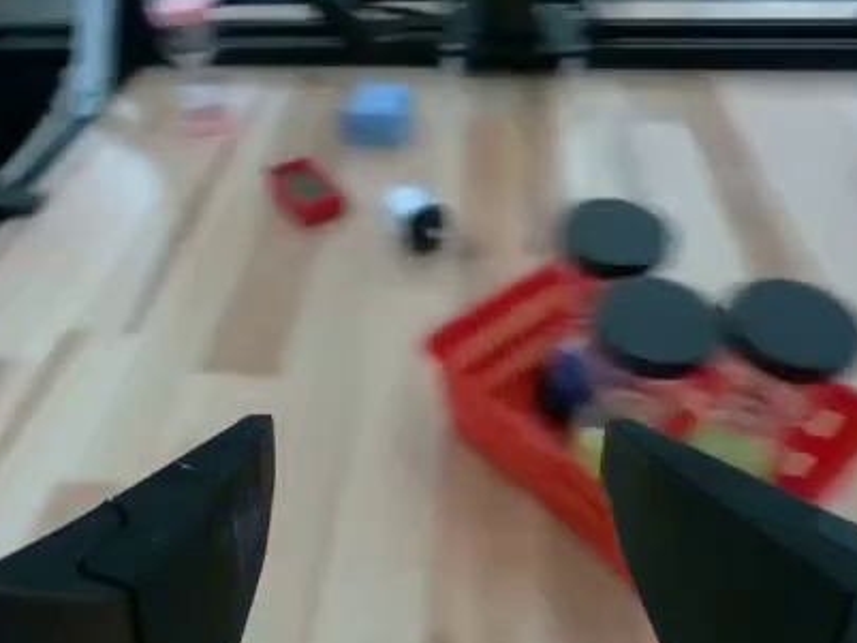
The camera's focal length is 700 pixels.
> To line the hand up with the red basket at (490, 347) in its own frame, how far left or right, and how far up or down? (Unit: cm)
Right 4.4 cm, down 6.8 cm.
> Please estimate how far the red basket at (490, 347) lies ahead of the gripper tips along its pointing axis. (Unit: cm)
Around 20.7 cm.
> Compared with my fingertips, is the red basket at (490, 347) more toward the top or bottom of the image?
Top.
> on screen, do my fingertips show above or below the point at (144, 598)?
Above.
